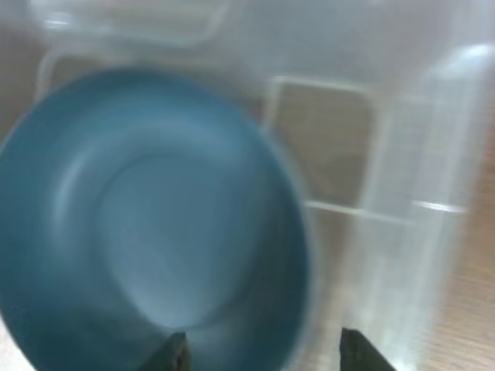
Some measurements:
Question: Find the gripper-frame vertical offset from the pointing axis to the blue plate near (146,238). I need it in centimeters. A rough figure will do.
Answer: Go 6 centimeters down.

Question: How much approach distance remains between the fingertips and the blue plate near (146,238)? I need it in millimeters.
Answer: 162 millimeters along the approach axis.

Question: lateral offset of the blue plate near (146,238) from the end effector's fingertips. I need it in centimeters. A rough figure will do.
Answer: Probably 8 centimeters left.

